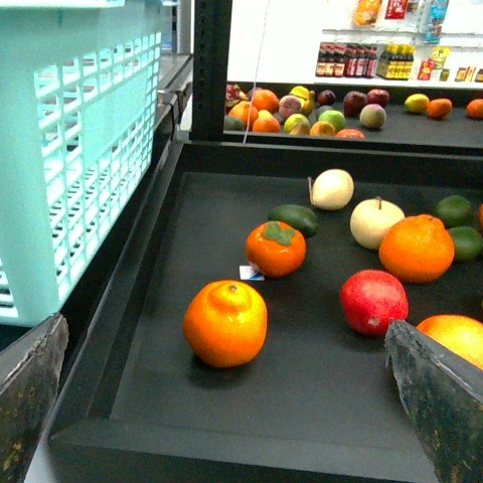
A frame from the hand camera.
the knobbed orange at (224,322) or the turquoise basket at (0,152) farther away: the knobbed orange
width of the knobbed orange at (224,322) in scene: 0.10 metres
